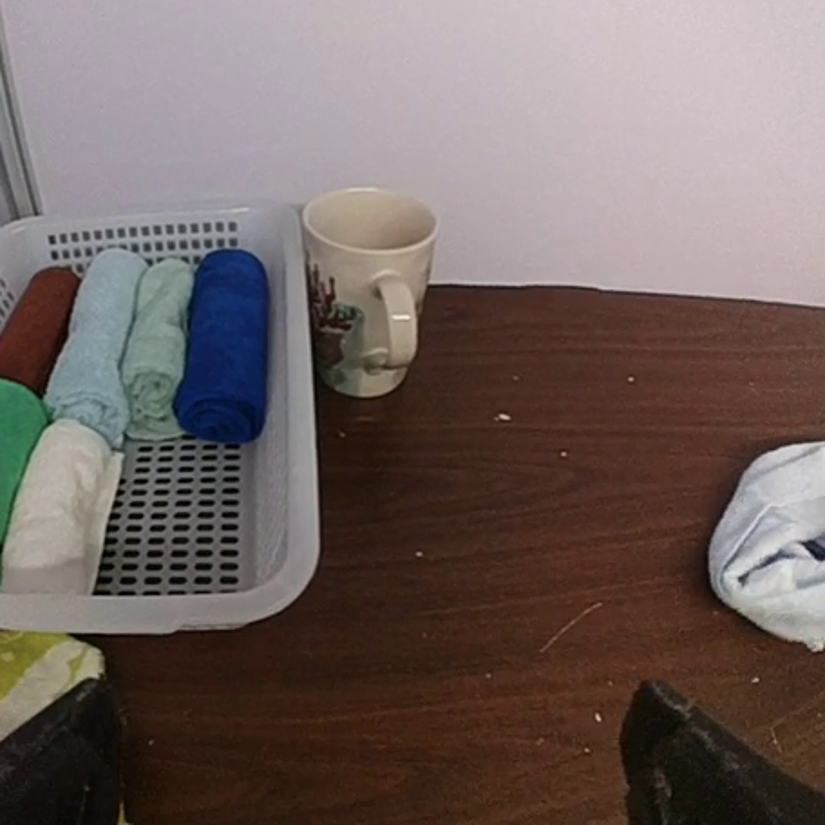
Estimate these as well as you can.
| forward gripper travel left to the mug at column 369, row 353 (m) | 0.34 |
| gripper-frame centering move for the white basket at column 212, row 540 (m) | left: 0.10, down: 0.14 |
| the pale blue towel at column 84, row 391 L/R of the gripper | left |
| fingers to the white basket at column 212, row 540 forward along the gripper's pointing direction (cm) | 24 |
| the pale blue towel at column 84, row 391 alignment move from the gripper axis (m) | left: 0.18, down: 0.05 |
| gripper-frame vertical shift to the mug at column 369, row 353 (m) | down: 0.05 |
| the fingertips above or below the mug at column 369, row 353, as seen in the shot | below |
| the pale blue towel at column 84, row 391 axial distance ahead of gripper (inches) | 10 |
